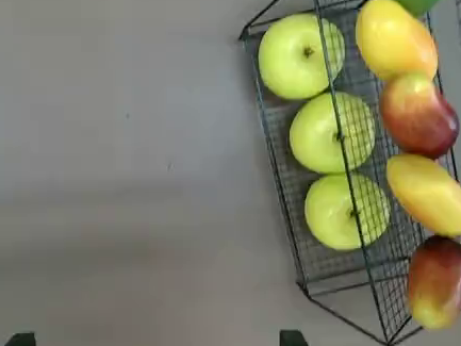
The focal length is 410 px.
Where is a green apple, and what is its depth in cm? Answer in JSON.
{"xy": [316, 141], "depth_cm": 53.3}
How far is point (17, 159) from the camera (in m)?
0.642
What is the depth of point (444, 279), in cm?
42.3
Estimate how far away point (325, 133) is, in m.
0.528
